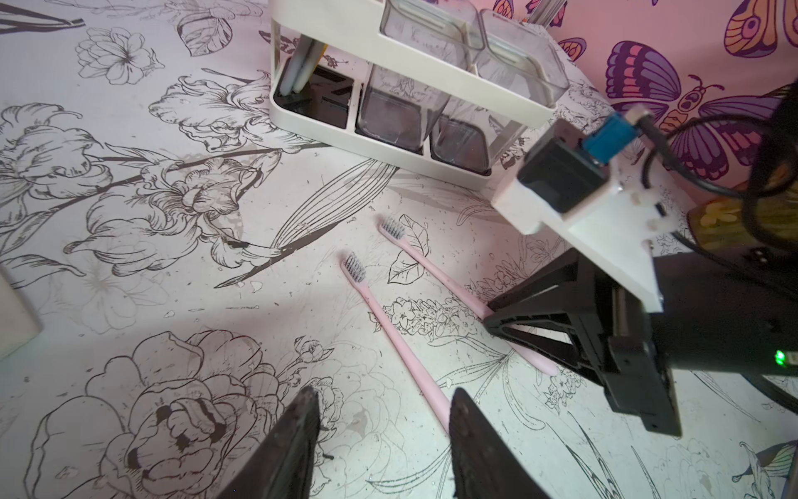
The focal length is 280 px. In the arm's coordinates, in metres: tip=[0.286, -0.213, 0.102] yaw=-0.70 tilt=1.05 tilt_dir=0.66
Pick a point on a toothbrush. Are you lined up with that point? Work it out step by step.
Toothbrush: at (392, 229)
Going straight down, the gripper lands at: (336, 414)
Gap right in the image ≈ 0.035 m
Gap up in the image ≈ 0.129 m
Image right, in the arm's axes = (cos(yaw), sin(yaw)) = (cos(-0.70), sin(-0.70)) = (0.765, -0.644)
Image up, in the arm's axes = (-sin(yaw), cos(yaw)) = (0.644, 0.765)
Move = gap right * image right + gap up * image up = 0.035 * (0.765, -0.644) + 0.129 * (0.644, 0.765) = (0.110, 0.076) m
Target = tip + move = (0.286, -0.213) + (0.110, 0.076) = (0.396, -0.137) m
Length of the move = sqrt(0.110^2 + 0.076^2) = 0.134 m
Lined up (within 0.02 m)? 0.134 >= 0.02, so no
